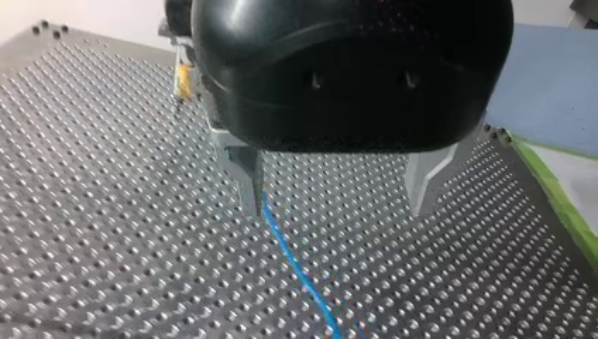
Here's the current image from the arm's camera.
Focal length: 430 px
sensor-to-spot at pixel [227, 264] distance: 0.38 m
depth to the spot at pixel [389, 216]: 0.50 m
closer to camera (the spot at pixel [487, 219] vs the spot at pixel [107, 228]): The spot at pixel [107, 228]
